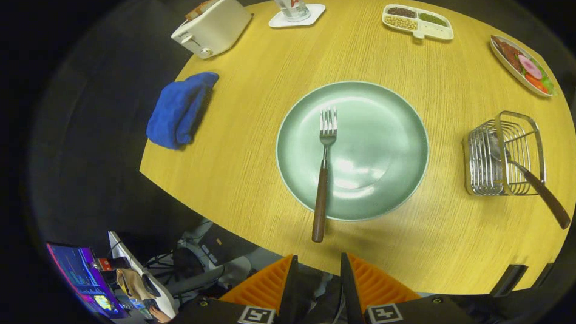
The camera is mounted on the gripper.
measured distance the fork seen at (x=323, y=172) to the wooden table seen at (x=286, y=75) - 9 inches.
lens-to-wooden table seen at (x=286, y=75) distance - 14 inches.
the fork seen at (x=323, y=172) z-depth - 10 inches.
